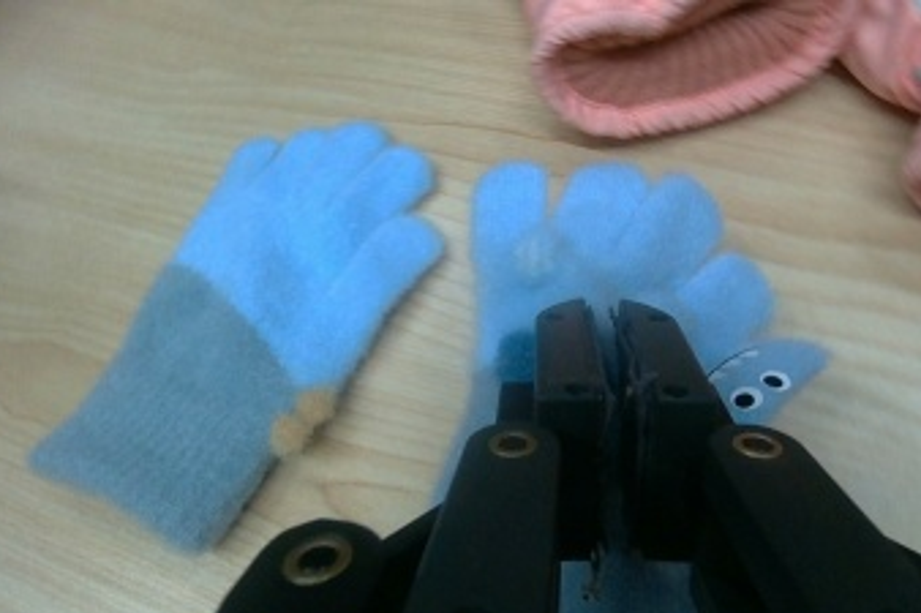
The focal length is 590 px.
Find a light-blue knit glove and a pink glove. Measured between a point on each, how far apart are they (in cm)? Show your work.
Light-blue knit glove: at (306, 249), depth ≈ 17.3 cm
Pink glove: at (652, 66), depth ≈ 17.6 cm
Difference across the image ≈ 11.6 cm
Depth difference = 17.6 - 17.3 = 0.3 cm
Distance = sqrt(difference across the image^2 + depth difference^2) = sqrt(11.6^2 + 0.3^2) = 11.6 cm
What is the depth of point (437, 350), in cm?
16.5
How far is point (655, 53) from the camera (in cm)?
17.4
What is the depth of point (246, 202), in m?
0.183
